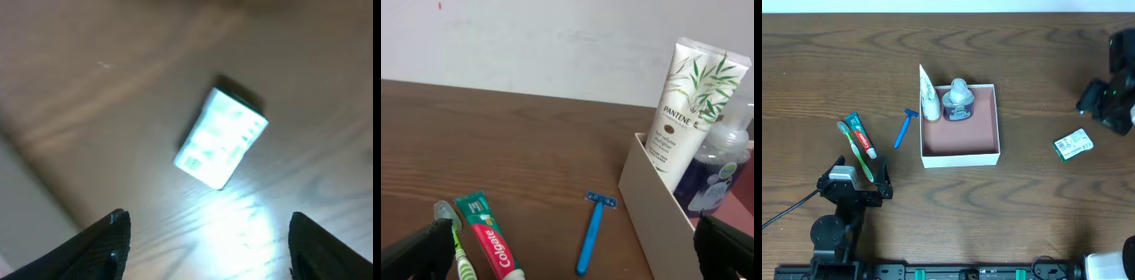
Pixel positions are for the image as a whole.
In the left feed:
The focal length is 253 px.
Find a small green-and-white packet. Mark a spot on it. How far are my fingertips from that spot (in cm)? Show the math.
Where the fingertips would meet: pixel (205, 231), depth ~ 9.5 cm
Small green-and-white packet: pixel (221, 139), depth ~ 24.3 cm
Ahead = object depth - fingertip depth = 24.3 - 9.5 = 14.8 cm
Right of the fingertips ~ 1.5 cm
Down from the fingertips ~ -3.5 cm
Straight-line distance = sqrt(ahead**2 + right**2 + down**2) = sqrt(14.8**2 + 1.5**2 + (-3.5)**2) = 15.3 cm
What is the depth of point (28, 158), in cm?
28.9
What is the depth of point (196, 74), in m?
0.261
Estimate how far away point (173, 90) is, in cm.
26.5
